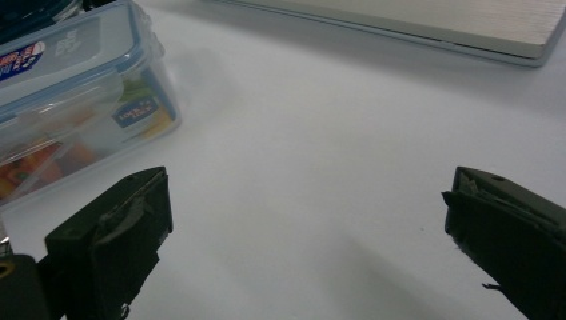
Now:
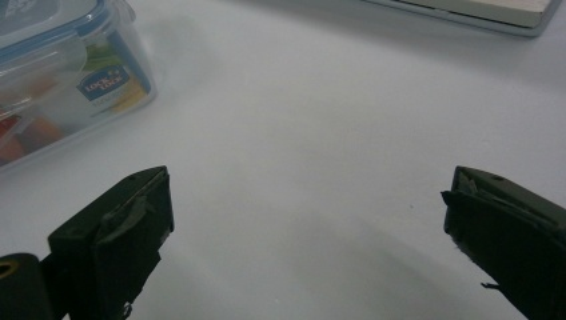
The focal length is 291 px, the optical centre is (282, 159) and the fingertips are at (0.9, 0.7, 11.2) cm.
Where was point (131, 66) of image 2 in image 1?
[160, 97]
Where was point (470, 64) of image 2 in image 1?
[477, 92]
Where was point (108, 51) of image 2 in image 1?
[141, 84]
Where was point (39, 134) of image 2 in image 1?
[76, 158]
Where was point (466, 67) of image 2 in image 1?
[473, 95]
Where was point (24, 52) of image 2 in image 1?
[71, 88]
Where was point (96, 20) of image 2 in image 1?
[133, 58]
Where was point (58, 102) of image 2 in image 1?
[95, 129]
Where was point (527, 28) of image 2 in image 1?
[531, 59]
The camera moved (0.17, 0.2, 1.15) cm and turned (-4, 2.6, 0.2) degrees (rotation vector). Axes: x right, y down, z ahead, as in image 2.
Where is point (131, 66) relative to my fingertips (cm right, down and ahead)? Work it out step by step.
In image 1: (160, 97)
Lens distortion: small
With the camera's turn undone = (160, 97) rotated by (4, -2.6, -0.2) degrees = (142, 74)
Disparity in x = 142 - 131 = 11 px
Pixels from centre = 142 - 282 = -140 px
Depth = (focal length * move right - pixels from centre * move ahead) / disparity = (291 * 0.17 - (-140) * 1.15) / 11 = (49.47 - (-161)) / 11 = 210.47 / 11 = 19.1 cm
Right of the camera = (x - centre x) * depth / focal length = (131 - 282) * 19.1 / 291 = -9.9 cm
Down from the camera = (y - centre y) * depth / focal length = (66 - 159) * 19.1 / 291 = -6.1 cm
From the fingertips = (right, down, depth) - fingertips = (-9.9, -6.1, 19.1) - (0.9, 0.7, 11.2) = (-10.8, -6.8, 7.9) cm
Would closing now pinch that exact spot? no
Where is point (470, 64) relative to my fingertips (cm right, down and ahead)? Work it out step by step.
In image 1: (477, 92)
Lens distortion: small
With the camera's turn undone = (477, 92) rotated by (4, -2.6, -0.2) degrees = (462, 72)
Disparity in x = 462 - 470 = -8 px, too small to triangulate
Depth ~ 18.0 cm
Right of the camera ~ 11.8 cm
Down from the camera ~ -5.9 cm
From the fingertips = (right, down, depth) - fingertips = (11.8, -5.9, 18.0) - (0.9, 0.7, 11.2) = (10.9, -6.6, 6.8) cm
Would closing now pinch that exact spot? no
